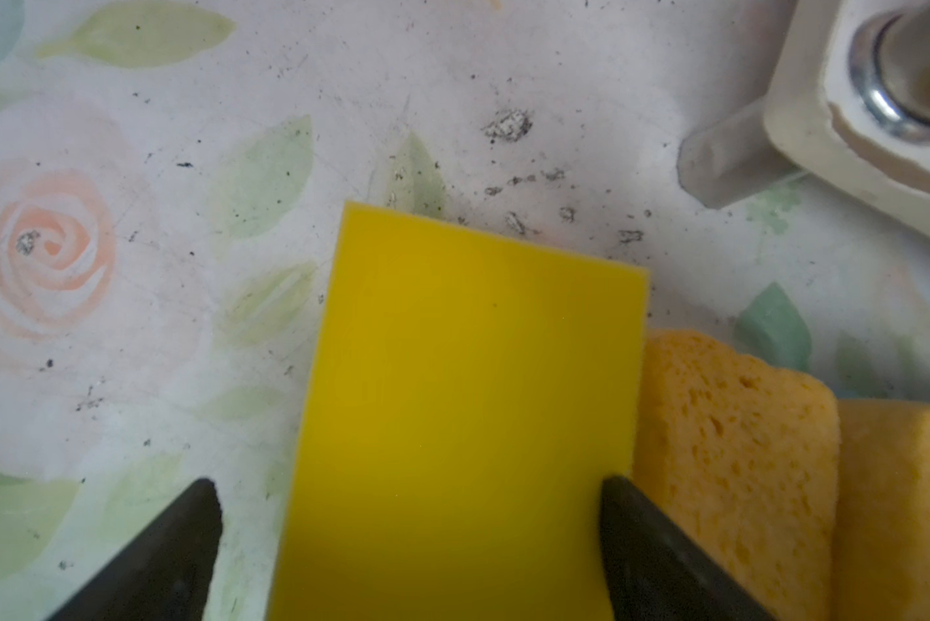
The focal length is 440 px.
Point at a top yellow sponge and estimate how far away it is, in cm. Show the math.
Position in the image: (466, 434)
Edge pixels: (304, 411), (627, 470)
Span in pixels = sqrt((627 - 304)^2 + (470 - 411)^2) = 328 px
True span: about 6.8 cm
Distance from the camera = focal length * true span / span in pixels = 440 * 6.8 / 328 = 9.1 cm
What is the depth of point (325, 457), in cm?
8.8
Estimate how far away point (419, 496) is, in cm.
8.8
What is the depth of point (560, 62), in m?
0.168
